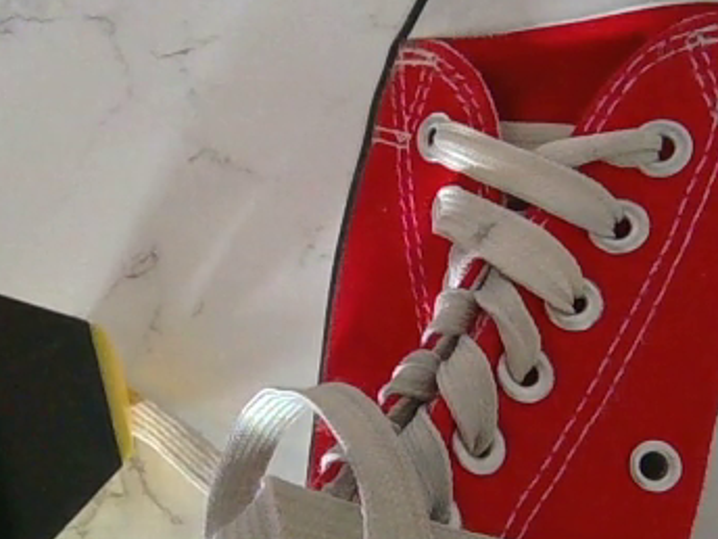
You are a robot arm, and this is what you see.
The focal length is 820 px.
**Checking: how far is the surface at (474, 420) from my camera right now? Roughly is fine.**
It's roughly 5 inches from the lens.

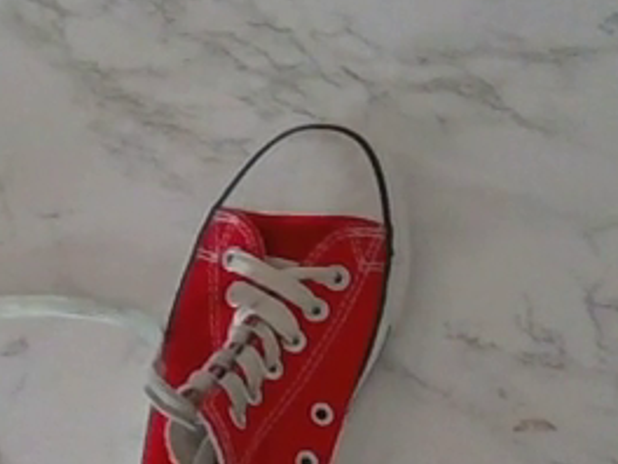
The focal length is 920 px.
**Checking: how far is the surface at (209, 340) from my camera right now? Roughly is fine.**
It's roughly 14 inches from the lens.

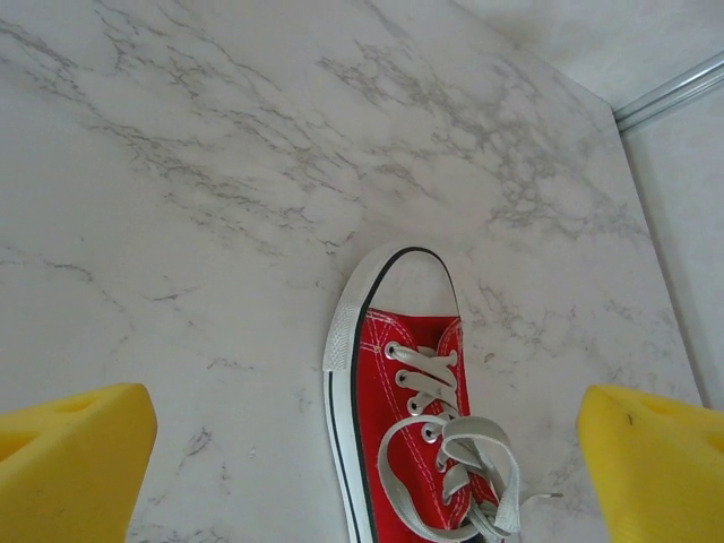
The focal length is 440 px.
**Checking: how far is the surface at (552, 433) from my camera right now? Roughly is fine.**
It's roughly 14 inches from the lens.

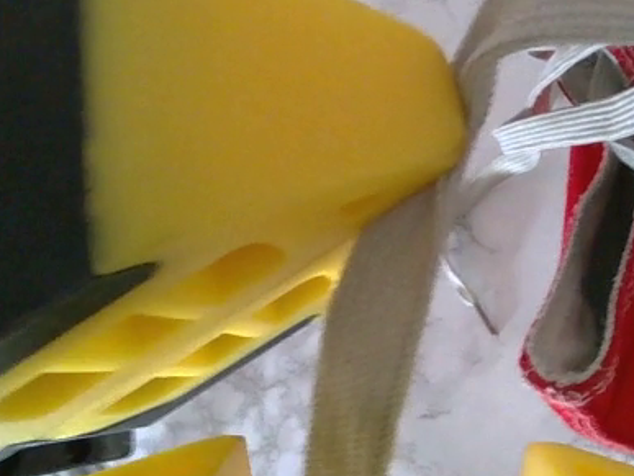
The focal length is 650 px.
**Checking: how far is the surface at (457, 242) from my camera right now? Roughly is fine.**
It's roughly 11 inches from the lens.

